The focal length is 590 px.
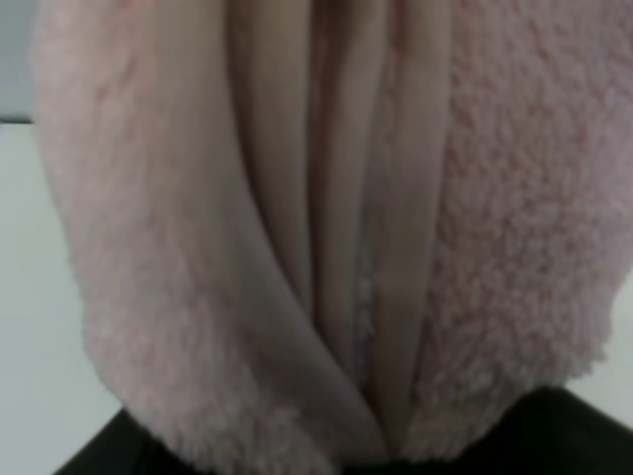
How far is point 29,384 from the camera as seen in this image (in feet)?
1.700

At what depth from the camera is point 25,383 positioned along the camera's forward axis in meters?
0.521

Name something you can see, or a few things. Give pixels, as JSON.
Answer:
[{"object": "towel", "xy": [326, 227]}]
